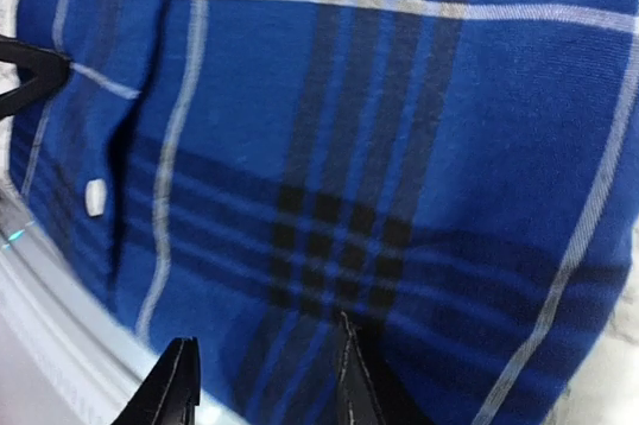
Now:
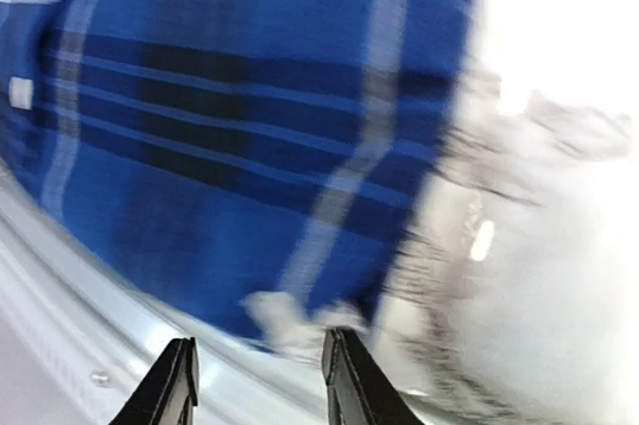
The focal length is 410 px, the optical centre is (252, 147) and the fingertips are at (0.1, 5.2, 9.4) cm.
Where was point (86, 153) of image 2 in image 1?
[178, 277]
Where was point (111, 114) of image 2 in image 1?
[213, 244]
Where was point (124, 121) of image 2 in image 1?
[231, 255]
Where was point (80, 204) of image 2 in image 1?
[172, 331]
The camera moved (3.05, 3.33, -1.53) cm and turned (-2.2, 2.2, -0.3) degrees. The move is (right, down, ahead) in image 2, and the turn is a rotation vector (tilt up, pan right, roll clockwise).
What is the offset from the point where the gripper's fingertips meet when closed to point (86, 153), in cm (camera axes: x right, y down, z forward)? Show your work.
Match in image 1: (178, 277)
Lens distortion: small
With the camera's turn undone = (178, 277) rotated by (2.2, -2.2, 0.3) degrees = (162, 260)
Shift in y = 260 - 153 = 107 px
Pixels from centre = 260 - 147 = 113 px
Depth = (focal length · move down - pixels from centre · move ahead) / shift = (410 · 3.33 - 113 · (-1.53)) / 107 = (1365.3 - (-172.89)) / 107 = 1538.19 / 107 = 14.4 cm
Right of the camera ≈ -6.2 cm
Down from the camera ≈ 0.2 cm
From the fingertips = (right, down, depth) - fingertips = (-6.2, 0.2, 14.4) - (0.1, 5.2, 9.4) = (-6.3, -5.0, 5.0) cm
Between the fingers? no
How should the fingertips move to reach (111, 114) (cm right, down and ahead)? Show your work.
Match in image 1: (213, 244)
Lens distortion: small
With the camera's turn undone = (213, 244) rotated by (2.2, -2.2, 0.3) degrees = (197, 228)
Shift in y = 228 - 114 = 114 px
Pixels from centre = 228 - 147 = 81 px
Depth = (focal length · move down - pixels from centre · move ahead) / shift = (410 · 3.33 - 81 · (-1.53)) / 114 = (1365.3 - (-123.93)) / 114 = 1489.23 / 114 = 13.1 cm
Right of the camera ≈ -4.7 cm
Down from the camera ≈ -1.1 cm
From the fingertips = (right, down, depth) - fingertips = (-4.7, -1.1, 13.1) - (0.1, 5.2, 9.4) = (-4.8, -6.3, 3.7) cm
Between the fingers? no
